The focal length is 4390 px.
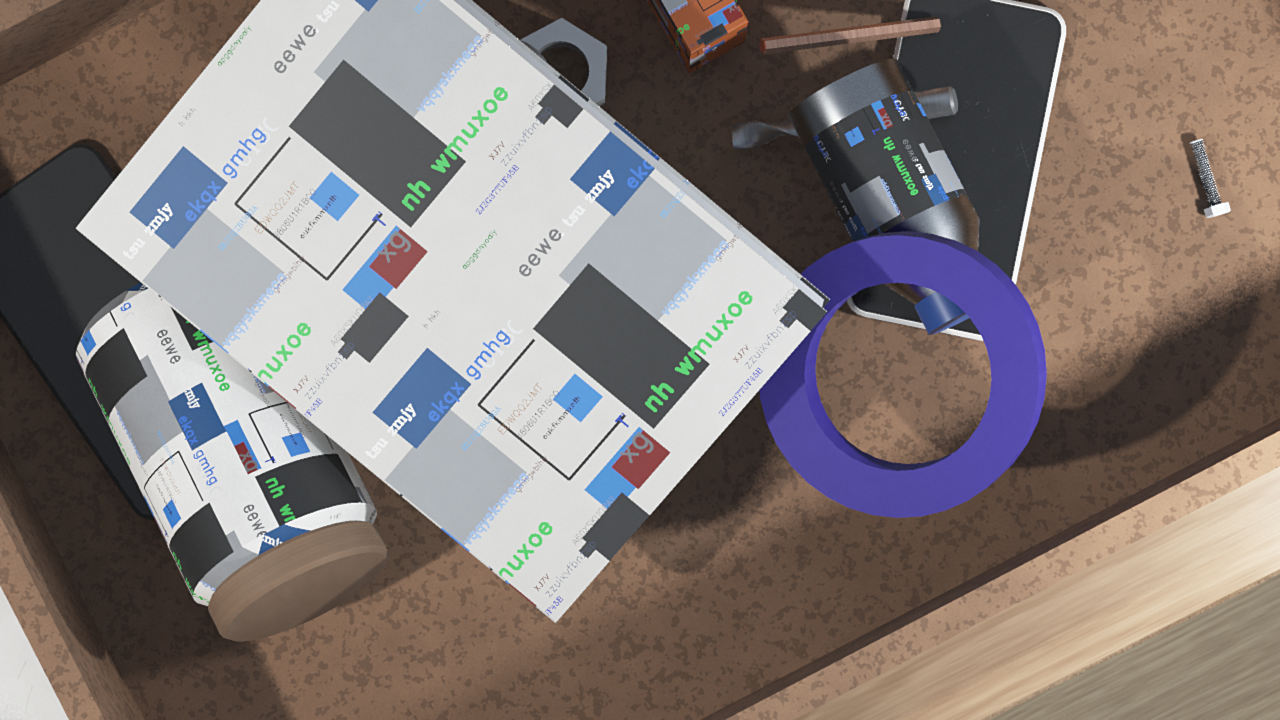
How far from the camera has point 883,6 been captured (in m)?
1.864

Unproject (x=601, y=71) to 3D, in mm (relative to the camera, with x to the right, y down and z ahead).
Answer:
(-16, -121, 1843)

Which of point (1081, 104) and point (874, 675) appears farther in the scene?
point (1081, 104)

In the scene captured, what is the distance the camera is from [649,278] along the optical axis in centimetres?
173.1

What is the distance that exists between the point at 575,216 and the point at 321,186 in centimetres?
10.1

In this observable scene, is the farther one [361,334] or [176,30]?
[176,30]

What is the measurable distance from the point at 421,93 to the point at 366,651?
0.264m

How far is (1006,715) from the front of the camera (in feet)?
8.311

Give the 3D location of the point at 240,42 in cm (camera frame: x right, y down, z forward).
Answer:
(-15.7, -12.5, 172.5)

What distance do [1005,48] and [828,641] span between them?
261mm

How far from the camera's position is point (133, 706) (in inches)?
72.38

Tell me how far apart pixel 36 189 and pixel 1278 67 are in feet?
1.733

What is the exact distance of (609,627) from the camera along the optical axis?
1.853 meters

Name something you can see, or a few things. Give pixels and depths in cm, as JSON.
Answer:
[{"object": "bolt", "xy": [1208, 182], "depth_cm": 185.3}, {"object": "book", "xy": [457, 274], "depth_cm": 173.8}]

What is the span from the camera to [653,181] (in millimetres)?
1722

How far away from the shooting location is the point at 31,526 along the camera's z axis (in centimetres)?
181.3

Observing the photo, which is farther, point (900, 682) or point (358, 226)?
point (900, 682)

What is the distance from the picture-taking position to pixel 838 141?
70.47 inches
